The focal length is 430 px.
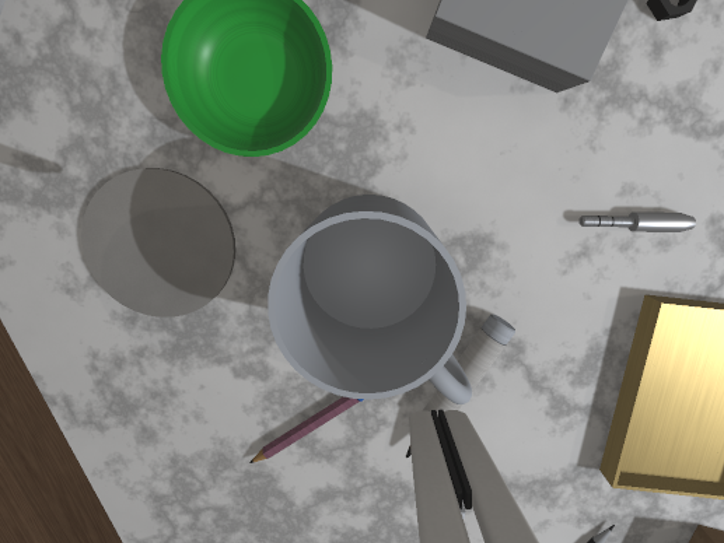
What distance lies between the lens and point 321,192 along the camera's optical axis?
0.248 meters

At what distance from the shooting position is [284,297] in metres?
0.206

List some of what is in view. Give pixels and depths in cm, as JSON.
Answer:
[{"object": "mug", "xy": [370, 302], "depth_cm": 26.1}, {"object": "plug", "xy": [643, 221], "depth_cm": 23.5}, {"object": "tray", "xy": [703, 398], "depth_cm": 27.2}, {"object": "pencil", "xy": [305, 427], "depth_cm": 28.1}, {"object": "bowl", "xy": [247, 65], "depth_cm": 22.7}, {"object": "coaster", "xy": [158, 242], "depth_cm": 25.6}]

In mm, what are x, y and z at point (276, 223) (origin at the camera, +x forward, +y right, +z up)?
(254, -50, 29)

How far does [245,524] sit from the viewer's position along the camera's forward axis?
31.2cm

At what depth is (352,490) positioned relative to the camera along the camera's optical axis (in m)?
0.302

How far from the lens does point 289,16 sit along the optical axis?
211 millimetres

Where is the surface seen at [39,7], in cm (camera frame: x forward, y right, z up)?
(22.7, -17.4, 14.4)

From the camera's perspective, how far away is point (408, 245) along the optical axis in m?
0.251

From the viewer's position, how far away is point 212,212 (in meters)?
0.250

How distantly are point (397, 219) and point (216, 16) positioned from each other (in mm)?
147

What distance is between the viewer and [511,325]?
26.6cm

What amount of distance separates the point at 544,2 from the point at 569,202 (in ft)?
0.357
